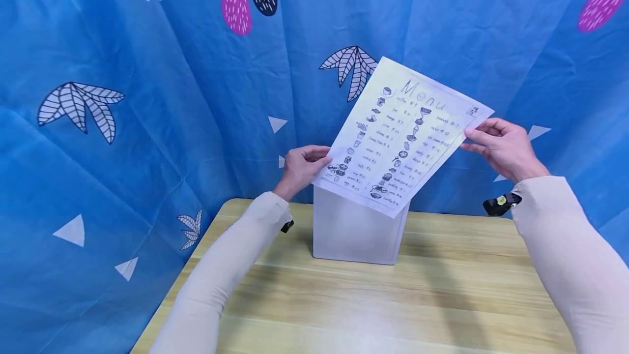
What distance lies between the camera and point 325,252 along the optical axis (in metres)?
0.641

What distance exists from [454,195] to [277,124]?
1.935 ft

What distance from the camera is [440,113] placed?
414mm

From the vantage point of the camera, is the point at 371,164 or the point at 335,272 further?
the point at 335,272

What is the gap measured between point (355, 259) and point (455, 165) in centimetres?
39.4

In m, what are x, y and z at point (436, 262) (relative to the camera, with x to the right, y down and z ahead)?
(0.322, 0.258, 0.634)

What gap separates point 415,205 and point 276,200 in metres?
0.566

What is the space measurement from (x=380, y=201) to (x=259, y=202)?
266 millimetres

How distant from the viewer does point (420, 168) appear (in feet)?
1.519

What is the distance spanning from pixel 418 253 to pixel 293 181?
477mm

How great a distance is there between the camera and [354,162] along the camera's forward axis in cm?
48.2

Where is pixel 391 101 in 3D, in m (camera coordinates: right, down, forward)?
(0.133, -0.153, 0.424)

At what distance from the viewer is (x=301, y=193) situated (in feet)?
2.421

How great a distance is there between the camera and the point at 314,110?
0.572 metres

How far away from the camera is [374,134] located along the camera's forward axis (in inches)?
17.89

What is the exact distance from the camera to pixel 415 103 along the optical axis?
1.365ft

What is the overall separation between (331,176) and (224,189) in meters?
0.513

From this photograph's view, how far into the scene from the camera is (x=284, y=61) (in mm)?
500

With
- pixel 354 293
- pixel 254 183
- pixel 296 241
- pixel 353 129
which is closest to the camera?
pixel 353 129

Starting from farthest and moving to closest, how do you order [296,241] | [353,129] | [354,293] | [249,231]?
[296,241] → [354,293] → [353,129] → [249,231]

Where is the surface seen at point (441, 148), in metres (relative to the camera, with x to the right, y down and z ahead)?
(0.231, -0.060, 0.437)

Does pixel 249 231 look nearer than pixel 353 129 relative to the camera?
Yes
